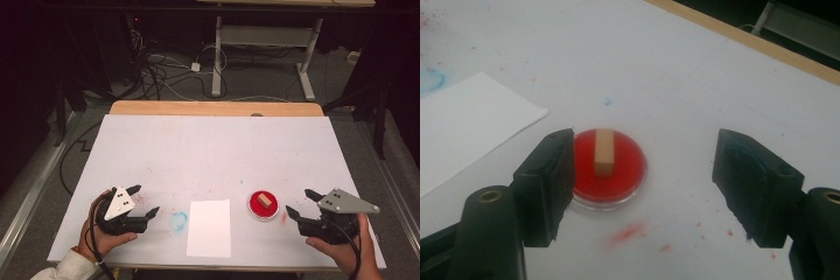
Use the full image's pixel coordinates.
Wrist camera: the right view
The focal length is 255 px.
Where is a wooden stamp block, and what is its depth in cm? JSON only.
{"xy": [604, 152], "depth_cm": 20.1}
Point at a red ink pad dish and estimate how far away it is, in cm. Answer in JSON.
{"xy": [630, 169], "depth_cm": 22.2}
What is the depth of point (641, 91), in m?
0.314
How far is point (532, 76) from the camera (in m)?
0.306
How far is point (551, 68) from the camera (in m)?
0.320
